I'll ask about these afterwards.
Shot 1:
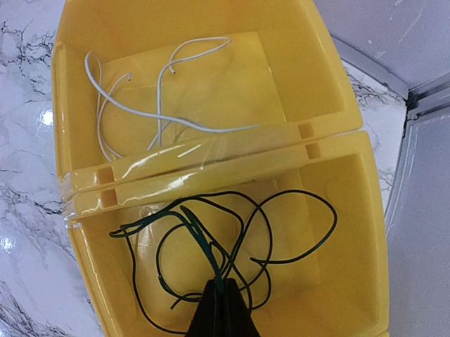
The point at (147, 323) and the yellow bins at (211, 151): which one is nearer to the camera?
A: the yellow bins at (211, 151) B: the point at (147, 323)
A
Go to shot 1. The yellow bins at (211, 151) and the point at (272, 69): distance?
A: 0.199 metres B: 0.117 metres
B
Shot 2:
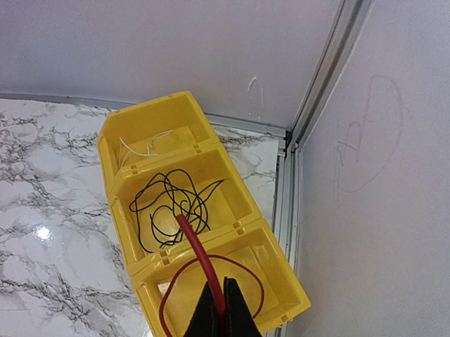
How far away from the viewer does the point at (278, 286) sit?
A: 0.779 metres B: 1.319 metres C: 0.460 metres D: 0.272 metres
D
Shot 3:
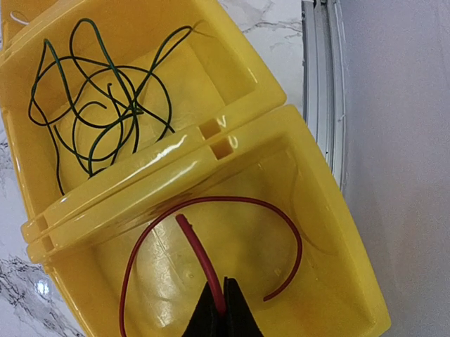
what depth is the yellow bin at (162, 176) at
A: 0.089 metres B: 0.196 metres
A
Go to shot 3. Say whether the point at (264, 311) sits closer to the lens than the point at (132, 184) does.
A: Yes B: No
B
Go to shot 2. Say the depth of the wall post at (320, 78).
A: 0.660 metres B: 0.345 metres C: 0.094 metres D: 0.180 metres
B
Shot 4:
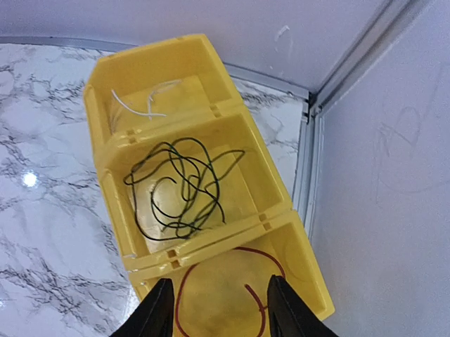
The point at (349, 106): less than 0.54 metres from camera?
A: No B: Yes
B
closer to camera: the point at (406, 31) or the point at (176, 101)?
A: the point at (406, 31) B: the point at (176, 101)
A
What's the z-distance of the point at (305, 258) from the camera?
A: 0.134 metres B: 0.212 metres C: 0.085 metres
B
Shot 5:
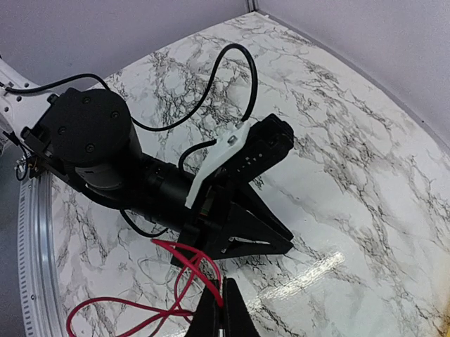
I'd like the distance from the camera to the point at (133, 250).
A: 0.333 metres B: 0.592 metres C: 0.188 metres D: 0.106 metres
A
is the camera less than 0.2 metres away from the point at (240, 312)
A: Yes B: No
A
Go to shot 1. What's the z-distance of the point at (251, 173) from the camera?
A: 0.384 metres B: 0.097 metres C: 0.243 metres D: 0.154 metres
B
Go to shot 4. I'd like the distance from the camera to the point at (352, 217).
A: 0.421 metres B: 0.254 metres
B
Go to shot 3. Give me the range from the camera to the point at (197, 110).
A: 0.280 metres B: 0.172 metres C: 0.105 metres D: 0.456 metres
B
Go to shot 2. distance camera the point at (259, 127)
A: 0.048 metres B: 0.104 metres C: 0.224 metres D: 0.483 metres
D
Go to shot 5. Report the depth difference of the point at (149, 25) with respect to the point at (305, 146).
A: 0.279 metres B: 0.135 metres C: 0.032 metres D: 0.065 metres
A
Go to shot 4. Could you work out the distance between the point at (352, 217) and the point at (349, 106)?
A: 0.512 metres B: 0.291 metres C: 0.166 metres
C
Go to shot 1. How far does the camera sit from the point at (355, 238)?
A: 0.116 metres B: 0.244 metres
A
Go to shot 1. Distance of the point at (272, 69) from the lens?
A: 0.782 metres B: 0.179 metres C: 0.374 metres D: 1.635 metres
B
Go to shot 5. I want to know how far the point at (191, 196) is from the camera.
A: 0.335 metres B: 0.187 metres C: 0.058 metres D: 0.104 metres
B
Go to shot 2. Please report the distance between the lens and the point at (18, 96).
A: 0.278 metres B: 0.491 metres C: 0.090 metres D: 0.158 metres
B
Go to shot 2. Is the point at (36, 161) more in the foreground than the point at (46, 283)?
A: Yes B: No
B
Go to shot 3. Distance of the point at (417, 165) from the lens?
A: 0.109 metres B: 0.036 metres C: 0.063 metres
A
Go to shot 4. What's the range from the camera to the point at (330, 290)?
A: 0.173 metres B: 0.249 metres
B
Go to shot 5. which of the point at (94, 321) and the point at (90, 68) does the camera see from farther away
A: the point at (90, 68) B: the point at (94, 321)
A
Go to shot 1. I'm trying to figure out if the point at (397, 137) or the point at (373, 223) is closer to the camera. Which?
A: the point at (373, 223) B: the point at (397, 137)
A
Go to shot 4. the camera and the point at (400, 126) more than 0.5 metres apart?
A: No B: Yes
A
